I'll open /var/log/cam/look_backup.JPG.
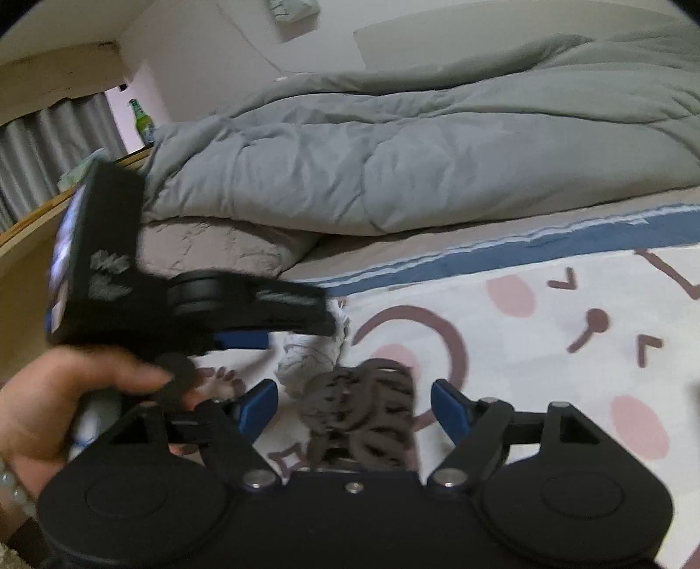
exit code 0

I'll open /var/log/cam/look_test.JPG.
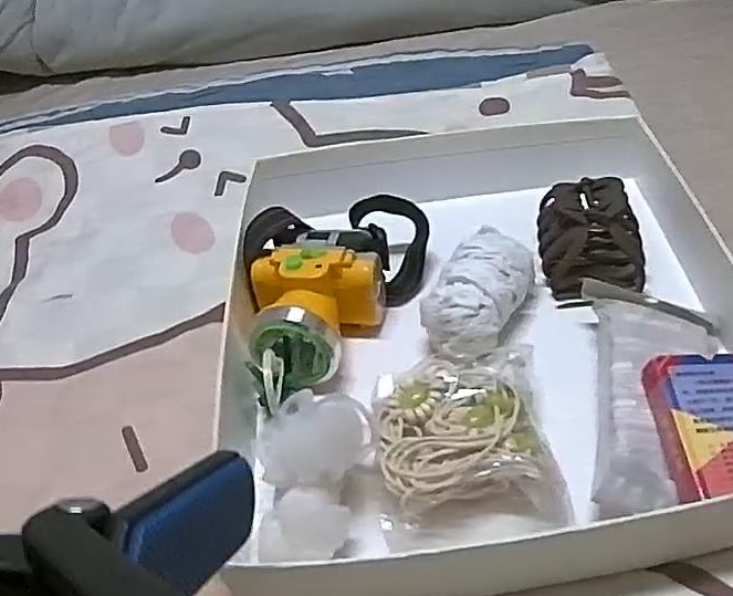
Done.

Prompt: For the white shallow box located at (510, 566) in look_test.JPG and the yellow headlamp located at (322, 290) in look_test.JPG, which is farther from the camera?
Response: the yellow headlamp

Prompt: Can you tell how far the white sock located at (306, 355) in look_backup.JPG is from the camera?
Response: 0.227 m

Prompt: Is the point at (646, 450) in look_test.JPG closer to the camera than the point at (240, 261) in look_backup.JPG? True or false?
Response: true

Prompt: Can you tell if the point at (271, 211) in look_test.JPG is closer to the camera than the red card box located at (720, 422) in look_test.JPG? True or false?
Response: false

